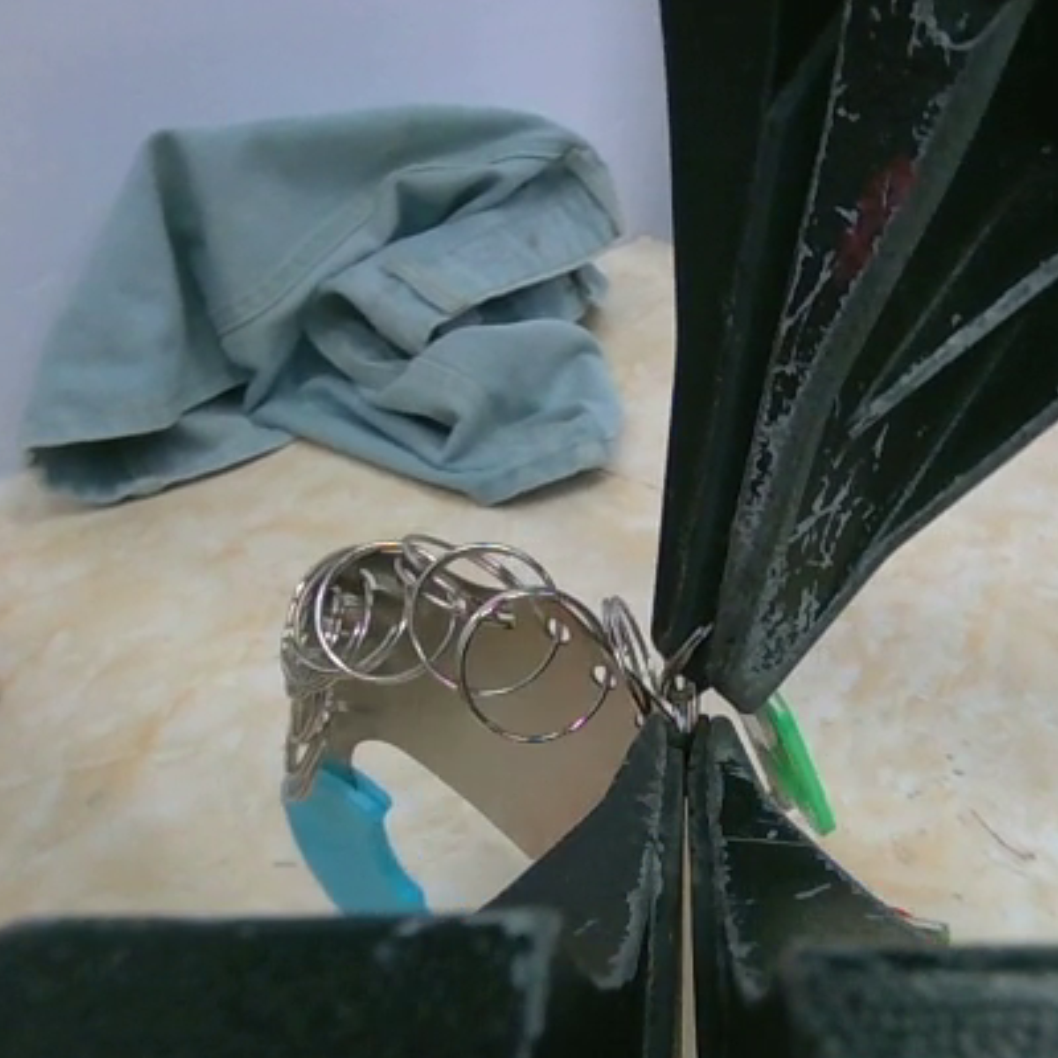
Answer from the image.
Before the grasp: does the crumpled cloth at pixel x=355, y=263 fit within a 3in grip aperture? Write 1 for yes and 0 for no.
0

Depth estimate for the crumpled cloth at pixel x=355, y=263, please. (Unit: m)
The depth is 0.563m.

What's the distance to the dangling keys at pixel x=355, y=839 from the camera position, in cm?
The camera is 18.6cm from the dangling keys at pixel x=355, y=839.

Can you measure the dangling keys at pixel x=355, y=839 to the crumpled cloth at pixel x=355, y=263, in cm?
~45.8cm

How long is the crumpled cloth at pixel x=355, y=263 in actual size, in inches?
Around 11.4in, longest side.

